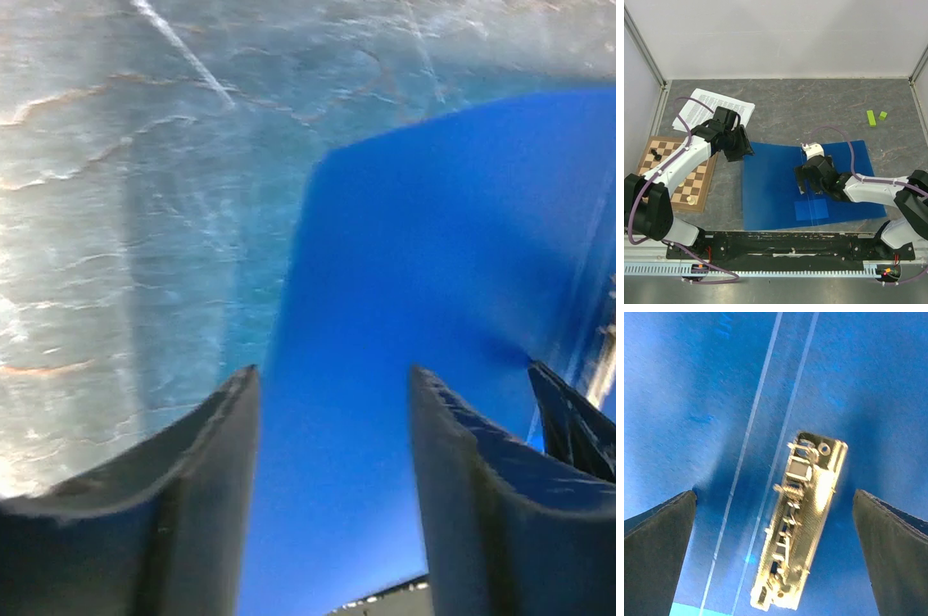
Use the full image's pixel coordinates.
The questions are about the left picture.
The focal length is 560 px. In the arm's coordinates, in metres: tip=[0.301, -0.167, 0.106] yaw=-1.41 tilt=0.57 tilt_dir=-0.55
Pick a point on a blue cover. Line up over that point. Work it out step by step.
Blue cover: pixel (456, 231)
Where the gripper would land: (242, 258)
Offset right in the picture ≈ 0.104 m
Offset up in the picture ≈ -0.002 m
Picture right, in the arm's axes = (cos(yaw), sin(yaw)) = (cos(-1.41), sin(-1.41)) = (0.160, -0.987)
Picture up, in the arm's axes = (-sin(yaw), cos(yaw)) = (0.987, 0.160)
Move = offset right × picture right + offset up × picture up = 0.104 × (0.160, -0.987) + (-0.002) × (0.987, 0.160) = (0.015, -0.103) m
Goal = tip + move = (0.301, -0.167) + (0.015, -0.103) = (0.316, -0.270) m
Length of the move = √(0.015² + (-0.103)²) = 0.104 m
Already lined up (within 0.02 m)? 0.104 ≥ 0.02, so no
